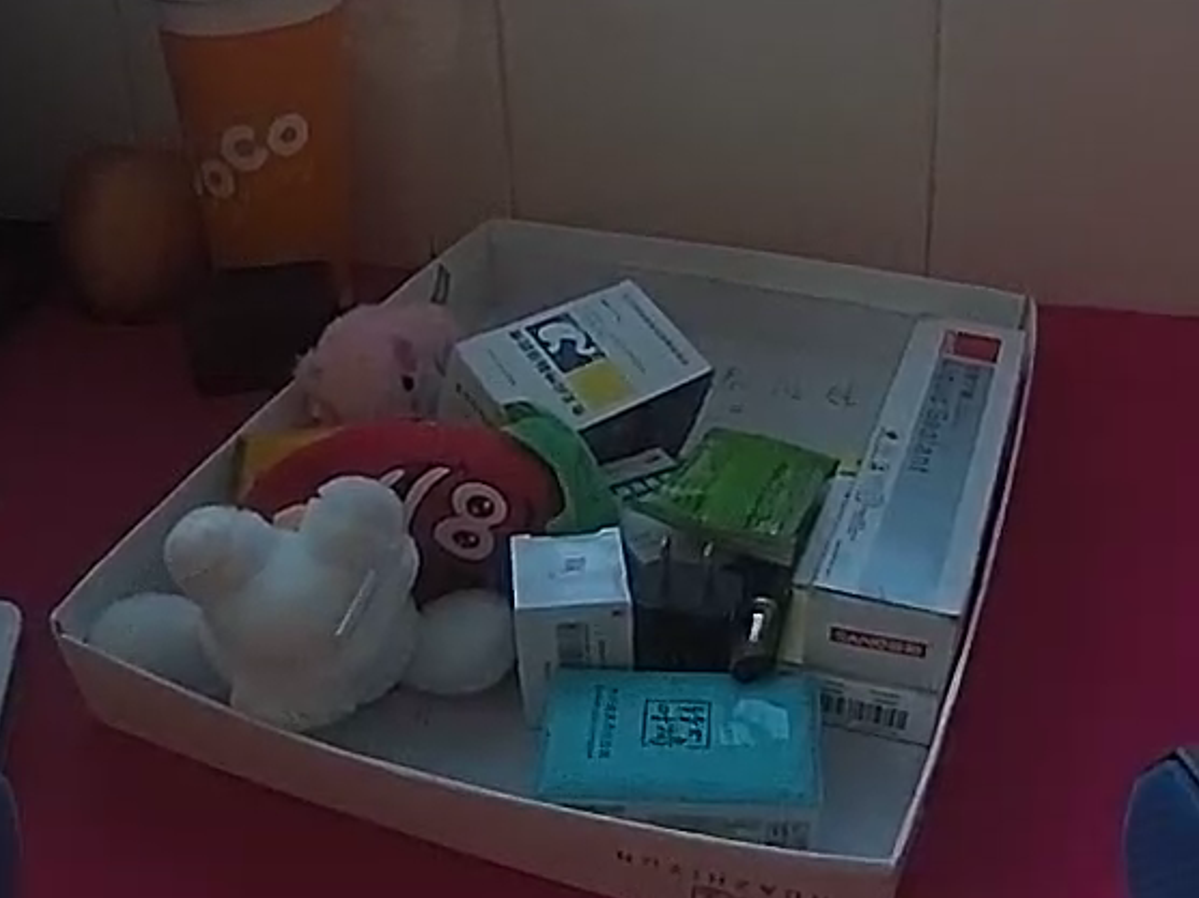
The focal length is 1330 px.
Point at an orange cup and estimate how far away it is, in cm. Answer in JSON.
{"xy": [257, 63], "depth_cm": 52.7}
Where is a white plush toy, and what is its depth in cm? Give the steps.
Position in the image: (304, 608)
Edge pixels: (314, 494), (364, 704)
Apparent size = sqrt((364 - 314)^2 + (704 - 494)^2) = 216 px
True size ≈ 5.9 cm
Depth = focal length * true size / apparent size = 1330 * 5.9 / 216 = 36.3 cm
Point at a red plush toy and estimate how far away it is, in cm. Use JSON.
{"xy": [472, 492], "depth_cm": 38.7}
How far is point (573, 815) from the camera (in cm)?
30.8
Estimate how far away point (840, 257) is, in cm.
61.4
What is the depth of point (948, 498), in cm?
38.8
